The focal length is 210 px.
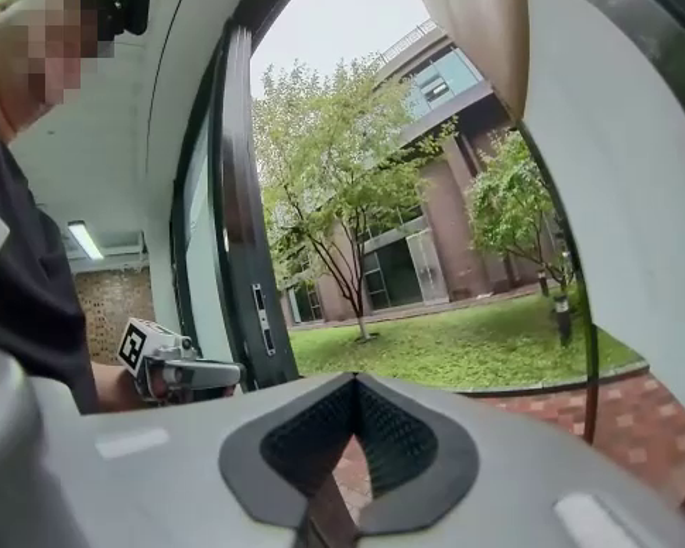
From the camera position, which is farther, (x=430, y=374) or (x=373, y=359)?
(x=373, y=359)

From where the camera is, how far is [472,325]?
11.346 feet

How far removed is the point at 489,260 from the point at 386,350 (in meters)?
4.422

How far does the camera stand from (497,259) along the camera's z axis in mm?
5348

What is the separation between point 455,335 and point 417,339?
728 millimetres

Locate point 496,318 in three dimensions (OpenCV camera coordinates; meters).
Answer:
(2.769, 0.815, 3.279)

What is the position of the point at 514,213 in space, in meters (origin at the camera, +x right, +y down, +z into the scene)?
(2.250, -0.790, 2.254)

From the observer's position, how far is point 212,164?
501 millimetres

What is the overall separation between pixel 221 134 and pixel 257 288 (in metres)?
0.459

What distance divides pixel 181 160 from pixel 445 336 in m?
4.232

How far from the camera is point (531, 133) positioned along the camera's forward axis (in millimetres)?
534

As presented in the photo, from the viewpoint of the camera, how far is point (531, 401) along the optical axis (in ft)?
3.721

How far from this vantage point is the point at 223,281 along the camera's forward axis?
451mm

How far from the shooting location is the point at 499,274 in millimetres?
5347

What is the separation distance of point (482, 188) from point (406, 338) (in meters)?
3.030

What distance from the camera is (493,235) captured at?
2.616m

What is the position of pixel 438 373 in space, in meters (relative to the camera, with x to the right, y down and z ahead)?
(1.105, 1.165, 2.210)

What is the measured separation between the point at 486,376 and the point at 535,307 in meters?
2.374

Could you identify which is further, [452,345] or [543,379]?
[452,345]

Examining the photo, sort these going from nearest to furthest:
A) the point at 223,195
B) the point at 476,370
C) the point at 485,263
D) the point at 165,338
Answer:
the point at 165,338
the point at 223,195
the point at 476,370
the point at 485,263

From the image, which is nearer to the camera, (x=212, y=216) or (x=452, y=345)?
(x=212, y=216)

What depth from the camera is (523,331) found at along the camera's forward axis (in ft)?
7.623

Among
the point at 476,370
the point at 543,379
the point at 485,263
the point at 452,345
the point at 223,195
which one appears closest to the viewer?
the point at 223,195
